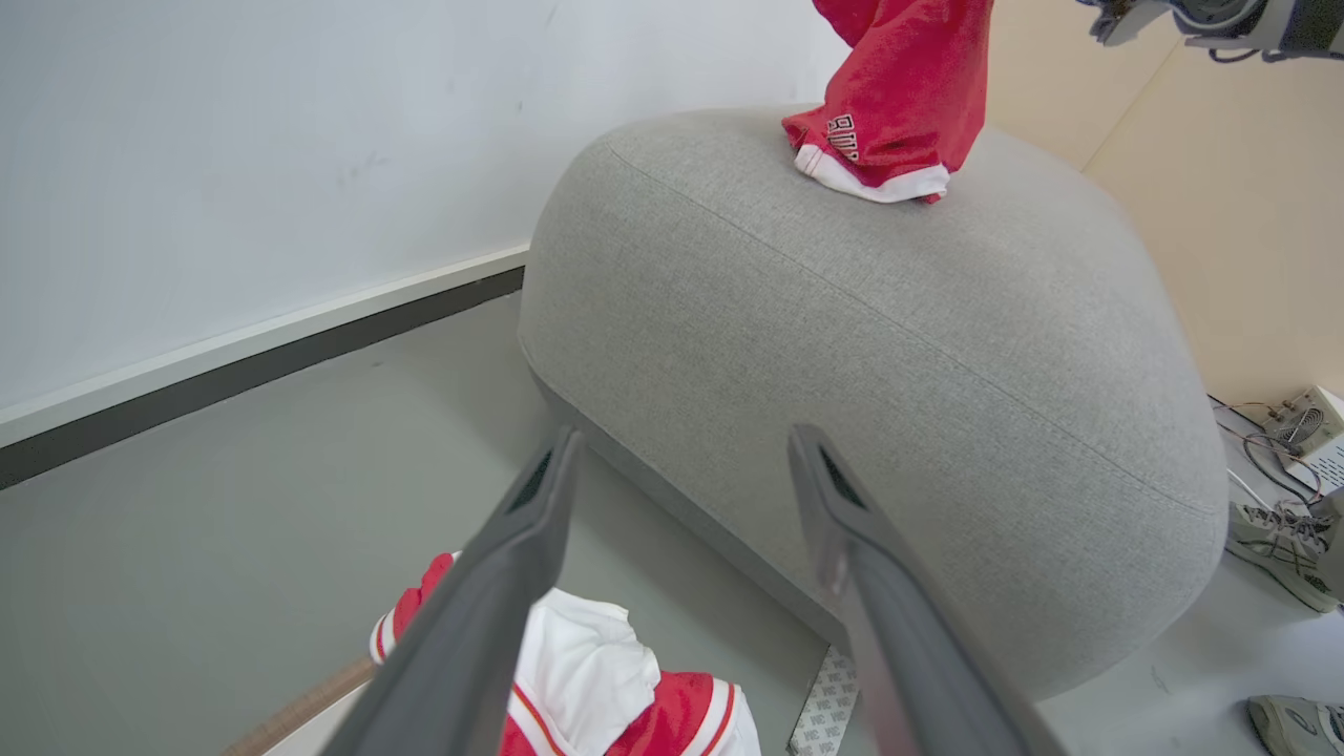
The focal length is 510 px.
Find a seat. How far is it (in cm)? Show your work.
Pixel: (894, 345)
Endpoints: (612, 131), (1193, 601)
Apparent size = sqrt((1193 - 612)^2 + (601 - 131)^2) = 747 px
Physical size ≈ 51.4 cm
Depth = focal length * physical size / apparent size = 510 * 51.4 / 747 = 35.1 cm
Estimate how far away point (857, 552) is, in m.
0.077
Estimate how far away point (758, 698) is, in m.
0.459
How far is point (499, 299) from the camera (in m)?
0.748
